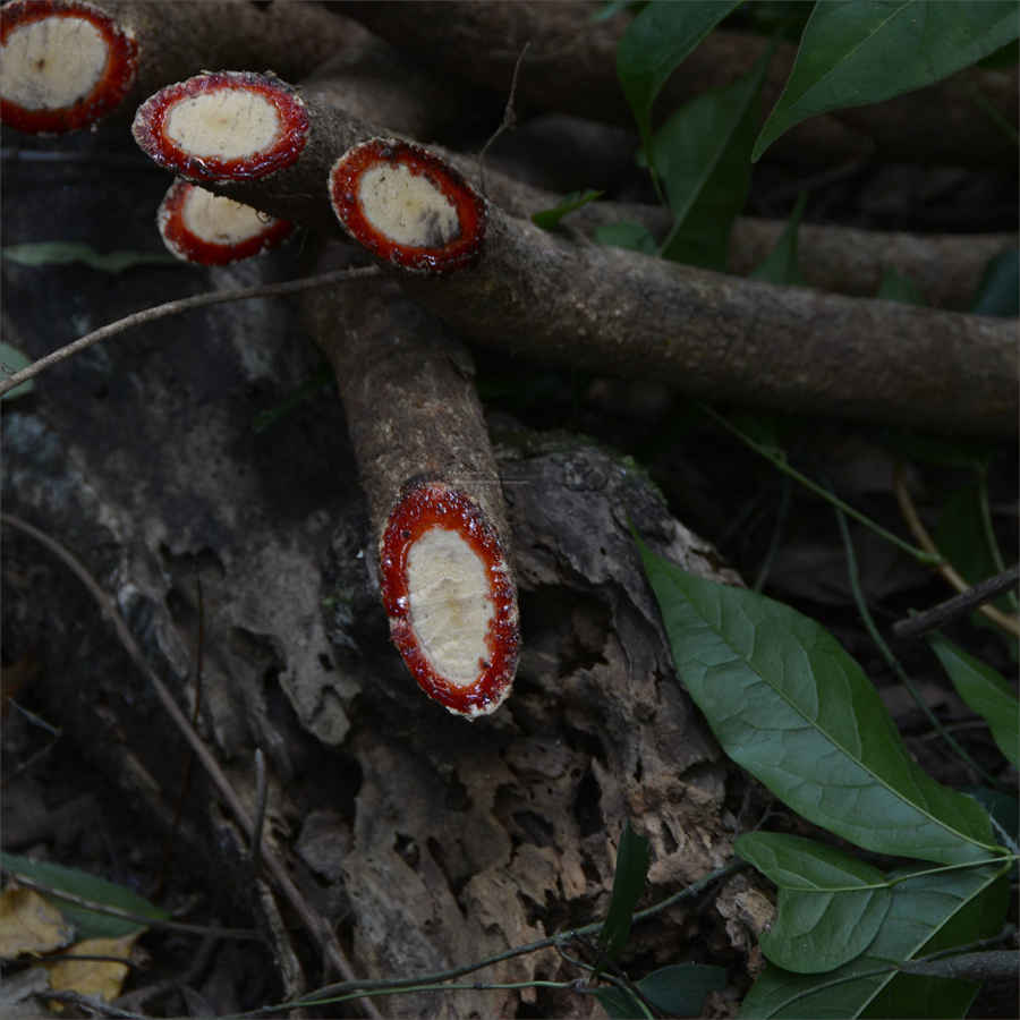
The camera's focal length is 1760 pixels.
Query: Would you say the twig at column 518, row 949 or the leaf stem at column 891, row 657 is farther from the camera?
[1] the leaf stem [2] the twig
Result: 1
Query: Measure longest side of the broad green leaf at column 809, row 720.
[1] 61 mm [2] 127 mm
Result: 2
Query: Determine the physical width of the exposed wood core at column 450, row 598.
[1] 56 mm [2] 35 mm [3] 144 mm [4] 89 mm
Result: 2
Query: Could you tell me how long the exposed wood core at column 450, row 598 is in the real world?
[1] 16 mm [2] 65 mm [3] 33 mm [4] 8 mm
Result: 2
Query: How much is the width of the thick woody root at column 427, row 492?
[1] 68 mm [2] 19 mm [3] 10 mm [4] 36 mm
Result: 4
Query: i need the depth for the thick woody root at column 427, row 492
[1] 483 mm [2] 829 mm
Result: 1
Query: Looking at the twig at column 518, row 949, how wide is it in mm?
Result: 3 mm
